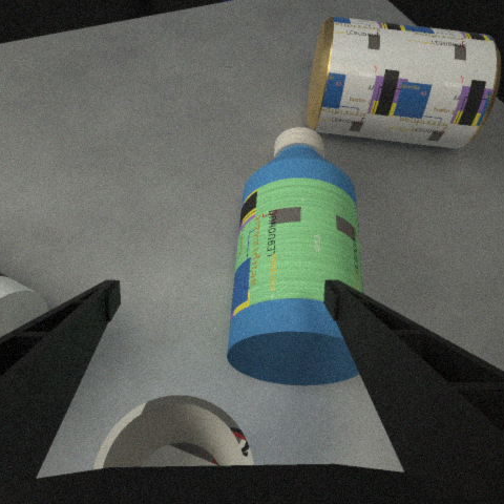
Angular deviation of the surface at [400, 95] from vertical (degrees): 26
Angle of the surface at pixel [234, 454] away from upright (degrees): 8
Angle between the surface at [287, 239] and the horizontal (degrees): 18
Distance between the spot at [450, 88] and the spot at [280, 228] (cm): 16
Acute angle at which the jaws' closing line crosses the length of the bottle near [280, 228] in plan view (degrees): 84
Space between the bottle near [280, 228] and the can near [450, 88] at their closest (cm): 3
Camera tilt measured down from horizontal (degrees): 56
